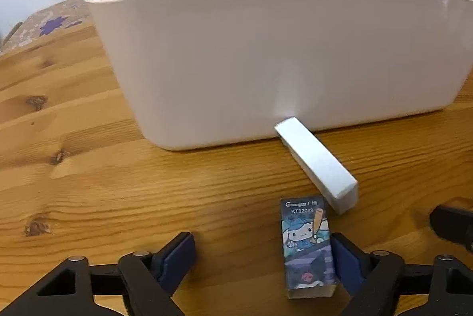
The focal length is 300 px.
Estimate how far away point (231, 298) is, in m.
0.146
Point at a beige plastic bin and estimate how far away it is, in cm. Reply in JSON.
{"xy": [285, 61], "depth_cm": 14.6}
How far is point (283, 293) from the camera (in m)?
0.148
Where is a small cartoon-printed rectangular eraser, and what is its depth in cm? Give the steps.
Location: (308, 249)
Edges: (283, 250), (330, 245)
Size in pixels = √((330 - 283)² + (250 - 245)²) = 47 px
Physical size ≈ 2.2 cm
Depth = focal length × physical size / size in pixels = 300 × 2.2 / 47 = 14.0 cm
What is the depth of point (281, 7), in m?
0.118
